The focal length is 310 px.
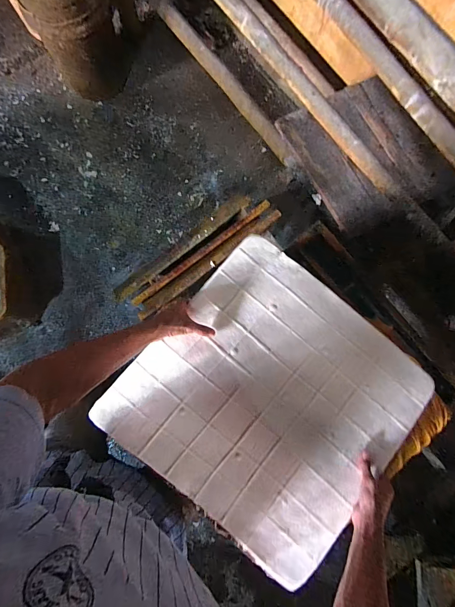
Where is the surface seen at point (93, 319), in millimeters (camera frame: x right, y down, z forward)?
(-579, 71, 1349)

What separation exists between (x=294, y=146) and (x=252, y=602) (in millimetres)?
1765

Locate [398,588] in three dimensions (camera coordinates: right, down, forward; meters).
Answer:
(0.434, 0.721, 0.792)

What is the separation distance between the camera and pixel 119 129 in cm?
146.8

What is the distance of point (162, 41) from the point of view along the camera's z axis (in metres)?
1.484

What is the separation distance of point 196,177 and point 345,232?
0.769 metres

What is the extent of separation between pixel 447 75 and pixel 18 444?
3.090 feet

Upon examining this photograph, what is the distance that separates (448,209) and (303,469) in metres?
1.036

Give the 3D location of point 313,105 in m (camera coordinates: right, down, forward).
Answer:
(0.270, -0.621, 0.984)

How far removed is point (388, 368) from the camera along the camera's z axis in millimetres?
657

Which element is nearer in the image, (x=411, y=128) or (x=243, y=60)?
(x=411, y=128)

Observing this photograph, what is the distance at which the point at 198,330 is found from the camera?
608 mm

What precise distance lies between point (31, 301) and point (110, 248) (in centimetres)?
52.6

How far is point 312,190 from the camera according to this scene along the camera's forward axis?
1150mm

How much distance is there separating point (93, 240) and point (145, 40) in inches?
38.57

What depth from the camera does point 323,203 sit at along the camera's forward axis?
1.131 meters

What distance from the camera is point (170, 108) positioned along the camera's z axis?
150.0 cm

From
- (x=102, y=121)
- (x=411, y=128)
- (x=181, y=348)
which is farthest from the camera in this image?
(x=102, y=121)

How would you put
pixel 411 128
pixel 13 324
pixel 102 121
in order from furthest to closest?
pixel 102 121 > pixel 13 324 > pixel 411 128

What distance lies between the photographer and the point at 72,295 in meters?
1.353

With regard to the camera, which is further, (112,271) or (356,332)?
(112,271)

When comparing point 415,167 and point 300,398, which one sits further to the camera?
point 415,167

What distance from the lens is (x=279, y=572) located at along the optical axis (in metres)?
0.581
